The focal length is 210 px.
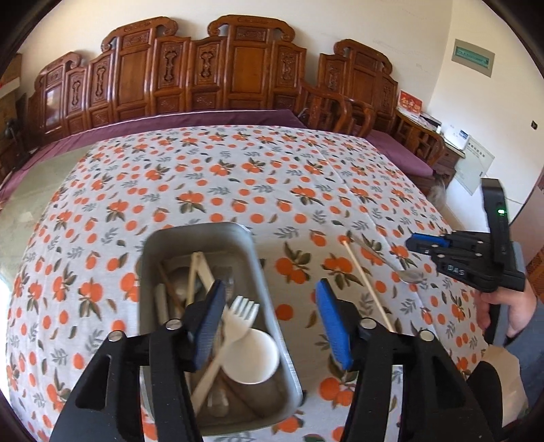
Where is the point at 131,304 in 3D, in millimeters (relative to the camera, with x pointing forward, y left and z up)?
(196, 166, -87)

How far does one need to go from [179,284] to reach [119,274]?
0.093 m

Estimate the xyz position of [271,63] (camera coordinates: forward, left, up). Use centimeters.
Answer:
(95.2, -0.1, 99.9)

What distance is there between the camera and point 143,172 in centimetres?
37.0

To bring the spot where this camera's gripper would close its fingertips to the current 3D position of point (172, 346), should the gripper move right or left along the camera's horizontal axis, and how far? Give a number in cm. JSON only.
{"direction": "left", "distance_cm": 3.6}

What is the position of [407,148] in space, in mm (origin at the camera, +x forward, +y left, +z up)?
(1196, -982, 598)

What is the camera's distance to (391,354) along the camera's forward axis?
2.23 inches

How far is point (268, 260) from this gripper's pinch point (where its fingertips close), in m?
0.143

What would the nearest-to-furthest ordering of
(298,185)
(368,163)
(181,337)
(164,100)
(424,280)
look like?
(181,337) < (424,280) < (298,185) < (368,163) < (164,100)

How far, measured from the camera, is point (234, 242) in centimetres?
25.4

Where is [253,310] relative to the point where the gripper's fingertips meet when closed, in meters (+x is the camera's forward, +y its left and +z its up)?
(0.060, 0.018, -0.042)

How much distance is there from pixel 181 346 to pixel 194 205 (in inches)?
11.25

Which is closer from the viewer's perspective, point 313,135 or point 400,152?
point 313,135

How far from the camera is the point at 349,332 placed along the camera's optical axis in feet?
0.242

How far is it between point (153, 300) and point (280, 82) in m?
1.307

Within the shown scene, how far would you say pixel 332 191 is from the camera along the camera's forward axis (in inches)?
16.09

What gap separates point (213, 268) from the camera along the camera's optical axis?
0.248 m

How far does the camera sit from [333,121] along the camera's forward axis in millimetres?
831

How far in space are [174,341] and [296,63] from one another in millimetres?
1425

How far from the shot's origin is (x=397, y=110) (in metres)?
1.228

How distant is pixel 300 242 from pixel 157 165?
0.345 meters

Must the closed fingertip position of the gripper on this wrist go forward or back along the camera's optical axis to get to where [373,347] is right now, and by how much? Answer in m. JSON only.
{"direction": "back", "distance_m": 0.069}

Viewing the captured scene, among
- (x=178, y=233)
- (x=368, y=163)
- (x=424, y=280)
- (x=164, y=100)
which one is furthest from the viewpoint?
(x=164, y=100)

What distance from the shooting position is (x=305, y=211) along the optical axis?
1.156 ft

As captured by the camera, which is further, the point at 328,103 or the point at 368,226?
the point at 328,103

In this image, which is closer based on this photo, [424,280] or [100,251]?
[100,251]

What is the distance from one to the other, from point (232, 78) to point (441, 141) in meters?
1.335
